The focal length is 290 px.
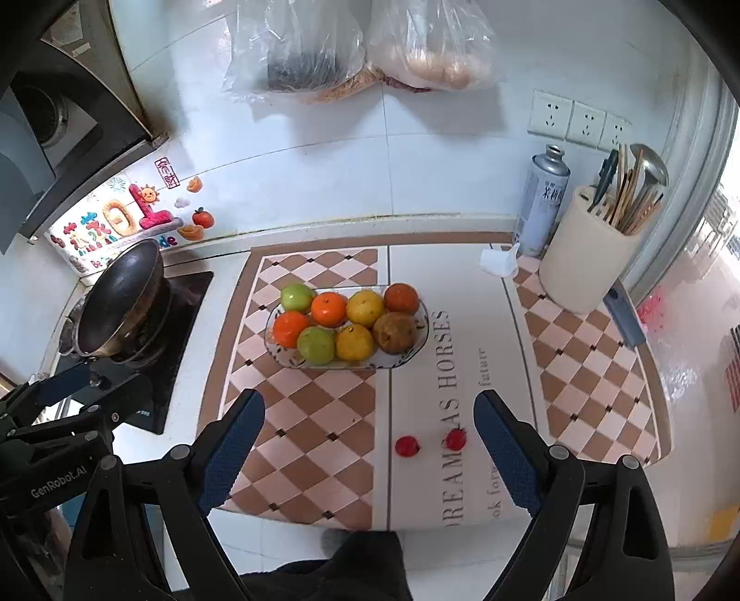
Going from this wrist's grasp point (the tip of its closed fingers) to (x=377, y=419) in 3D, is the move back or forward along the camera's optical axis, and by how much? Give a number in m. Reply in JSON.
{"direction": "forward", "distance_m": 0.267}

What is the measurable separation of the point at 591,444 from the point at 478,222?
1.623ft

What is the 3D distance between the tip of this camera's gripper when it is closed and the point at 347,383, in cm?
31.3

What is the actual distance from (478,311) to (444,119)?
0.344m

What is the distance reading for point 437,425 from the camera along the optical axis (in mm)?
379

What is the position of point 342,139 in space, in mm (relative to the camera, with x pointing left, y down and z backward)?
(46, -307, -435)

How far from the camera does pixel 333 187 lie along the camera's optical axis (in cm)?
52.2

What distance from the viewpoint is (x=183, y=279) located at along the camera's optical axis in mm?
616

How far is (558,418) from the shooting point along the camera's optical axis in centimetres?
35.1

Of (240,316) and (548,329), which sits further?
(240,316)

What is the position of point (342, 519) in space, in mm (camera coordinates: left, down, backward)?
(36, 281, -315)

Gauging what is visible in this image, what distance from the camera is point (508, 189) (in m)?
0.500

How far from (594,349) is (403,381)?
0.363m

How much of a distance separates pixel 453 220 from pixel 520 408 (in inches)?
15.76

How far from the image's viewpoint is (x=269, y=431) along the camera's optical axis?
15.66 inches

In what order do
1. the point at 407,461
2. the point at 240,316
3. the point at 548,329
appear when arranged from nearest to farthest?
the point at 407,461 < the point at 548,329 < the point at 240,316

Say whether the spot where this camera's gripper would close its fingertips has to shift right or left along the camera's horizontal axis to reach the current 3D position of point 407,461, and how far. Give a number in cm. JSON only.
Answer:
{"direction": "right", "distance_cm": 5.2}

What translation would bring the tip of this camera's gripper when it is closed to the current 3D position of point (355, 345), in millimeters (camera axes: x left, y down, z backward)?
(20, 8, -276)

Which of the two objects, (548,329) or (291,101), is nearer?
(291,101)

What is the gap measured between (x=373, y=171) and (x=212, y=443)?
20.62 inches

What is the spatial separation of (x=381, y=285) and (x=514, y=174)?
353mm

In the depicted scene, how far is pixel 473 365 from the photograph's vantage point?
0.423m

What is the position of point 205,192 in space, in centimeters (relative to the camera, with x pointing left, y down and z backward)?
(35.5, -26.5, -50.6)

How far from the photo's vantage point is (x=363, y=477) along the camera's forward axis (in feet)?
1.143

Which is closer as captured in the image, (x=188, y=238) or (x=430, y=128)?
(x=430, y=128)

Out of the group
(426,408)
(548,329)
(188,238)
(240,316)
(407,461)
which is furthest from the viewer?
(188,238)

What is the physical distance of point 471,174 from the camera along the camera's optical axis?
481mm
